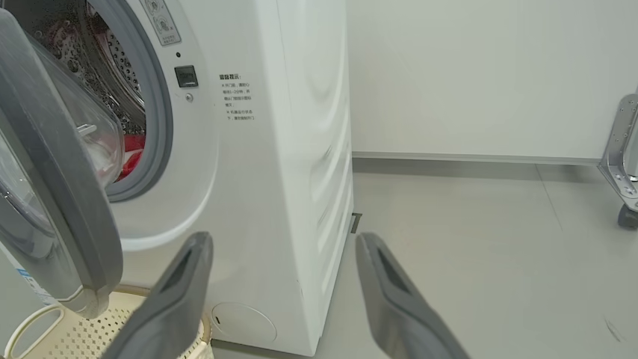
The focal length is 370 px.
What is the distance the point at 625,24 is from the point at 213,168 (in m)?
0.861

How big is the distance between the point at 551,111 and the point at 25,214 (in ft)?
3.474

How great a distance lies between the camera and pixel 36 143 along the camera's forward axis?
0.716 ft

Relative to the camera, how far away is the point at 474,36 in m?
0.885

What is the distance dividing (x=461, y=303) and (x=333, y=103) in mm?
433

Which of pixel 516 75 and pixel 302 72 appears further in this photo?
pixel 516 75

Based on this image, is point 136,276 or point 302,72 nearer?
point 302,72

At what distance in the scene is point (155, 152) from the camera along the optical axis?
0.445 m

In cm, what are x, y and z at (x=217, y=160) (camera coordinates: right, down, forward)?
(-11.5, -2.3, 41.5)

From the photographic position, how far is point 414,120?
3.304 feet

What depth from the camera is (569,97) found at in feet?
2.997

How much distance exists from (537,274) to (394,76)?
20.98 inches

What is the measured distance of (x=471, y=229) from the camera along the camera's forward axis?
0.896 meters

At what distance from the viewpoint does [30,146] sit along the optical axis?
21.7 cm

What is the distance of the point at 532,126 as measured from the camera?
37.94 inches

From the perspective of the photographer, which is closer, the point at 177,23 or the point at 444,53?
the point at 177,23

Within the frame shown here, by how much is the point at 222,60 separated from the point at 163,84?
3.47 inches

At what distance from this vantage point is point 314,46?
502mm

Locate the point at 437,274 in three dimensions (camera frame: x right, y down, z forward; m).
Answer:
(0.239, 0.193, 0.771)

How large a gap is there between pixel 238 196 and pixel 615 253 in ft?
2.607

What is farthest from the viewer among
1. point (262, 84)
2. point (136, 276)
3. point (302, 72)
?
point (136, 276)

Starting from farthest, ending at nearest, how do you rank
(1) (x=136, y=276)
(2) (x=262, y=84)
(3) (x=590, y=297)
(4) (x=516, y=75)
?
(4) (x=516, y=75), (3) (x=590, y=297), (1) (x=136, y=276), (2) (x=262, y=84)

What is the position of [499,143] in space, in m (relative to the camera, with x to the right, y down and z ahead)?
(0.439, -0.085, 1.000)
